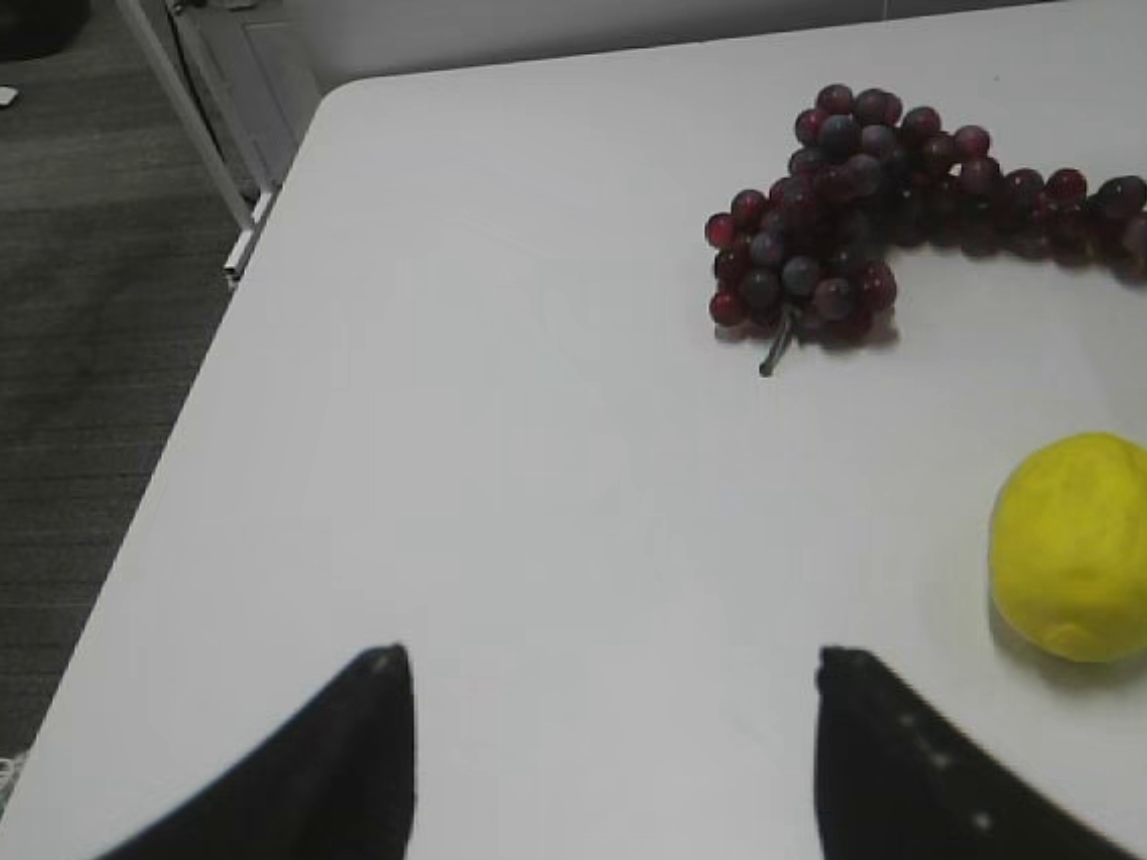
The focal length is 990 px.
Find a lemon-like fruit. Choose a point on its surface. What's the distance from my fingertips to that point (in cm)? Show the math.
Where the fingertips would meet: pixel (613, 724), depth ≈ 12.0 cm
Lemon-like fruit: pixel (1085, 548), depth ≈ 31.0 cm
Forward = object depth - fingertip depth = 31.0 - 12.0 = 19.0 cm
Right of the fingertips ≈ 15.0 cm
Down from the fingertips ≈ -0.4 cm
Straight-line distance = sqrt(forward^2 + right^2 + down^2) = sqrt(19.0^2 + 15.0^2 + (-0.4)^2) = 24.2 cm
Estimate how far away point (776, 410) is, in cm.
43.7
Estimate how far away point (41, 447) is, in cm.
148.6
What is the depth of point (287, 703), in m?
0.373
